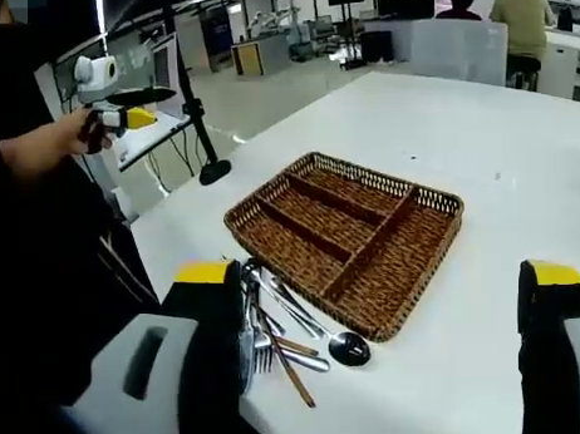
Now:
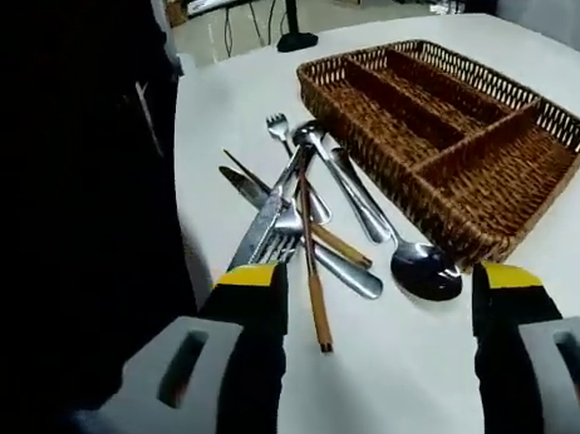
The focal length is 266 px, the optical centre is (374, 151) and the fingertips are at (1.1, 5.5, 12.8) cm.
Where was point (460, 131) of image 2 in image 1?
[348, 249]
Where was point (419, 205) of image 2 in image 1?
[331, 313]
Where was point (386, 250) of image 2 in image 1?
[323, 341]
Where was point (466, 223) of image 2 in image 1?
[357, 322]
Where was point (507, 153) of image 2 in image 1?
[393, 244]
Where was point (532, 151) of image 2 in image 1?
[415, 233]
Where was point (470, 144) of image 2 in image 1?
[356, 259]
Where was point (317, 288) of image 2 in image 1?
[292, 373]
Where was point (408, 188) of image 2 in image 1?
[321, 304]
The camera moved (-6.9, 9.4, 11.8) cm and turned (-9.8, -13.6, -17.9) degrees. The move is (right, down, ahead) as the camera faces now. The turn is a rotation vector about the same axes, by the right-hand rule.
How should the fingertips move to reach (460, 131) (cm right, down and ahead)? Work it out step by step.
Match in image 1: (348, 249)
Lens distortion: too large to triangulate
Depth ≈ 25.7 cm
Right of the camera ≈ 8.6 cm
Down from the camera ≈ -2.1 cm
Offset = (right, down, depth) - fingertips = (8.6, -2.1, 25.7) - (1.1, 5.5, 12.8) = (7.5, -7.6, 12.9) cm
Between the fingers? no
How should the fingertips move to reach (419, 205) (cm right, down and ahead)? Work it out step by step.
Match in image 1: (331, 313)
Lens distortion: too large to triangulate
Depth ≈ 20.8 cm
Right of the camera ≈ 3.7 cm
Down from the camera ≈ 4.3 cm
Offset = (right, down, depth) - fingertips = (3.7, 4.3, 20.8) - (1.1, 5.5, 12.8) = (2.6, -1.2, 8.0) cm
Between the fingers? no
